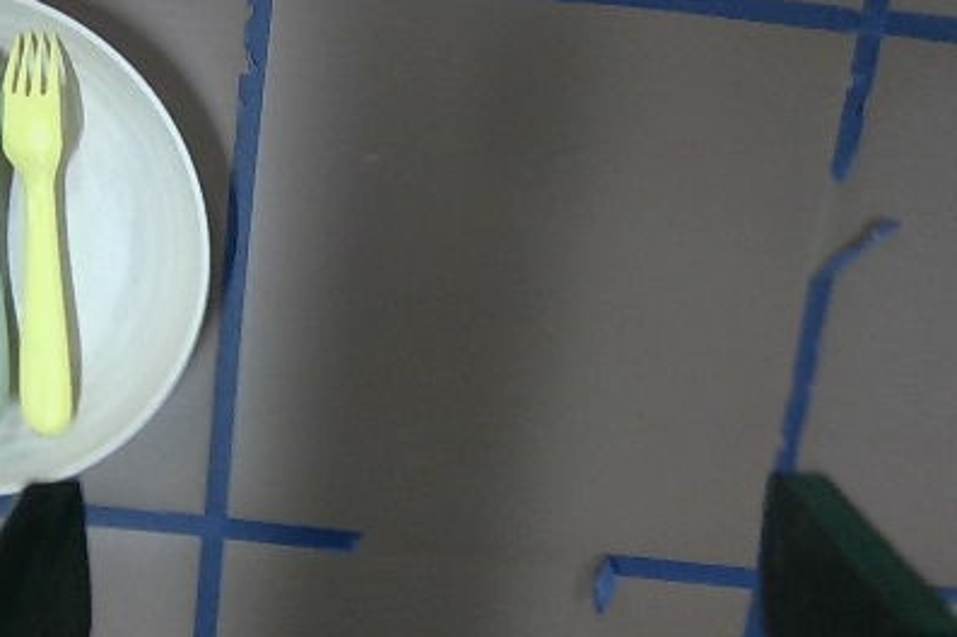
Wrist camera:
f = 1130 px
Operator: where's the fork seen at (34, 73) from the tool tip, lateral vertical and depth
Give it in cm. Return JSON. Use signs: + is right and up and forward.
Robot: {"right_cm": -13.3, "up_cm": 4.0, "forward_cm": 27.9}
